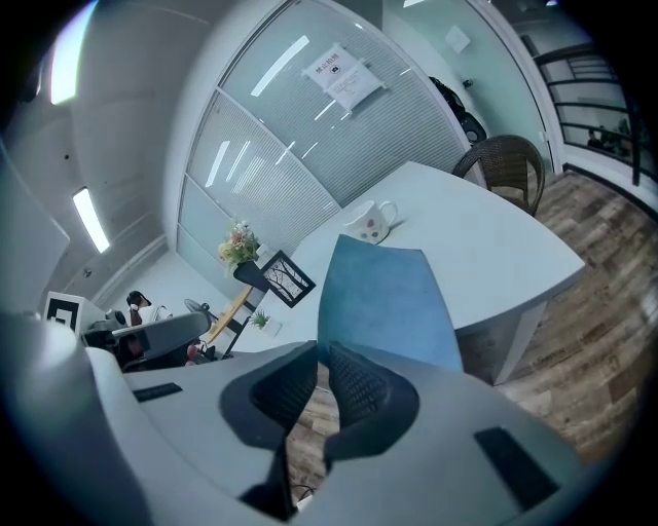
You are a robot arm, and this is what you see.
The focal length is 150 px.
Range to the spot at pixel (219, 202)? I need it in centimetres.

The depth is 152.4 cm.

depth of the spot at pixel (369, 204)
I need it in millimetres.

About 383 mm from the camera.

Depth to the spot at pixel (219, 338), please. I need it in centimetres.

It's about 257.9 cm away.

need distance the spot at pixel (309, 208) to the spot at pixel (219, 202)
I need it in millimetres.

I get 1127 mm.

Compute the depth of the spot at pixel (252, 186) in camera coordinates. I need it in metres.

It's 1.319 m away.

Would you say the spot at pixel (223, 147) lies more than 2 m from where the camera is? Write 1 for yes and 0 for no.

0

